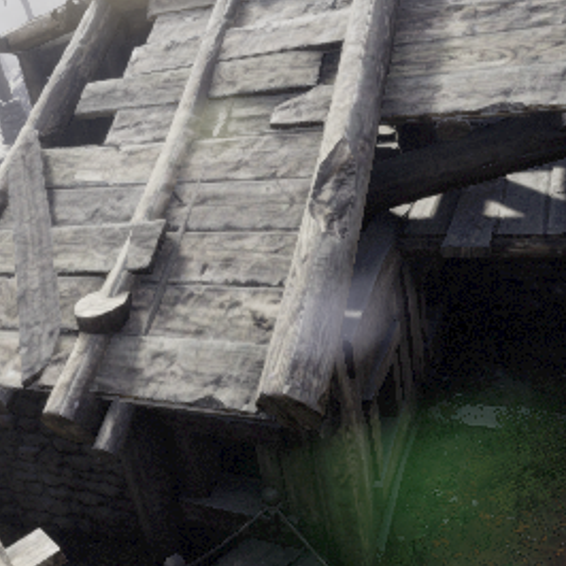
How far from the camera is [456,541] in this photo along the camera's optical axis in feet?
24.9

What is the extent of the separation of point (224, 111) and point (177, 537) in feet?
15.9

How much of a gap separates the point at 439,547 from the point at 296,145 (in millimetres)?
4497

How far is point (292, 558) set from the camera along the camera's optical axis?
24.0ft

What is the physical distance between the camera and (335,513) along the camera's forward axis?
6862mm

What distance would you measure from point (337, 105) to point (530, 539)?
193 inches

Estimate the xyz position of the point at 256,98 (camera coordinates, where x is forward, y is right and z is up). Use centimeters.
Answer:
(771, -31, 216)

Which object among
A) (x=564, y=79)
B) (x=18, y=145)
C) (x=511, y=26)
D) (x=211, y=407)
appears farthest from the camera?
(x=18, y=145)

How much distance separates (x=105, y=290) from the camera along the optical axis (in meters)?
6.80

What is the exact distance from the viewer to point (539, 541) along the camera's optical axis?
24.2 feet

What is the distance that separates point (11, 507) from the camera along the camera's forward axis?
29.1 feet

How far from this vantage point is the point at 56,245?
752 centimetres

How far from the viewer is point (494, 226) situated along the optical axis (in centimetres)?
749

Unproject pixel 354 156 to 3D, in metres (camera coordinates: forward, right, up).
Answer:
(6.35, 0.67, 1.22)

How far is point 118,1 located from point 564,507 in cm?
895

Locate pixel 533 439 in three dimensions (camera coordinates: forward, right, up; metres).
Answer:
(7.88, 2.78, -1.69)

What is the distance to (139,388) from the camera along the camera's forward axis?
20.2 ft

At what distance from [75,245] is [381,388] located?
3.83 metres

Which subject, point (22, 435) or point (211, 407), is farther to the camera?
point (22, 435)

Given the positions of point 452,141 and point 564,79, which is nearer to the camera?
point 564,79

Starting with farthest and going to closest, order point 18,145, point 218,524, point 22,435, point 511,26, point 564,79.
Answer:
1. point 18,145
2. point 22,435
3. point 218,524
4. point 511,26
5. point 564,79

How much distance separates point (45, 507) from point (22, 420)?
4.25ft

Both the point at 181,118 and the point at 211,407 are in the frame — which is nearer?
the point at 211,407
